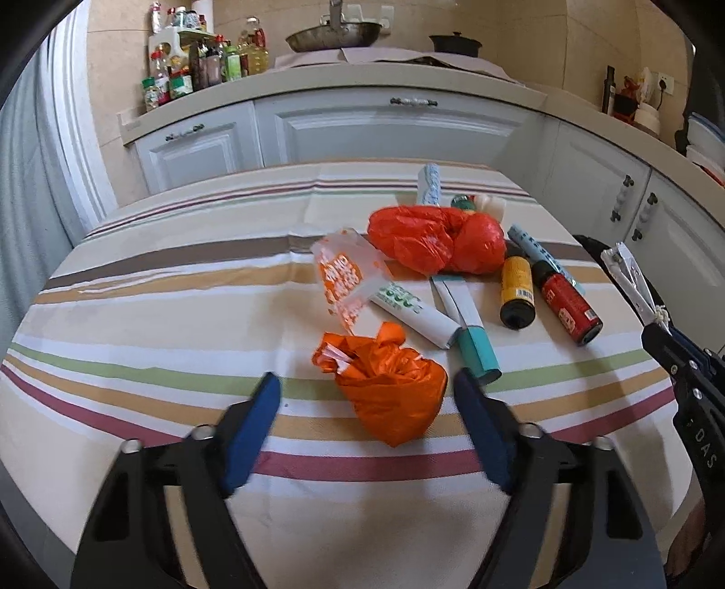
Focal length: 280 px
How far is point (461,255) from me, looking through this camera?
Approx. 17.8 centimeters.

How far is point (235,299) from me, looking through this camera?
Approx. 18.0 centimeters.

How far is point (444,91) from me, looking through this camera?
Approx. 52.6 centimeters.

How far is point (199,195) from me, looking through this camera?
Approx. 33.7 centimeters.

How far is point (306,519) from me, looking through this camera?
Approx. 8.9 centimeters.

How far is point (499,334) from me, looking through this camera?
Approx. 15.8 centimeters.

